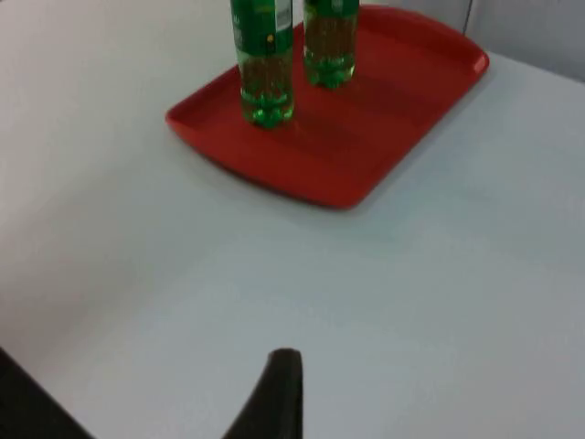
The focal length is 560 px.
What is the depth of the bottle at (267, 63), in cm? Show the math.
True size ≈ 5.6 cm
Edges: (239, 64), (292, 63)
Size in the image = sqrt((292 - 239)^2 + (64 - 63)^2) = 53 px
Distance = focal length * true size / size in the image = 560 * 5.6 / 53 = 59.2 cm
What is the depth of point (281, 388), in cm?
9.4
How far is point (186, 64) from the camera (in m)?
0.744
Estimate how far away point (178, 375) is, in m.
0.431
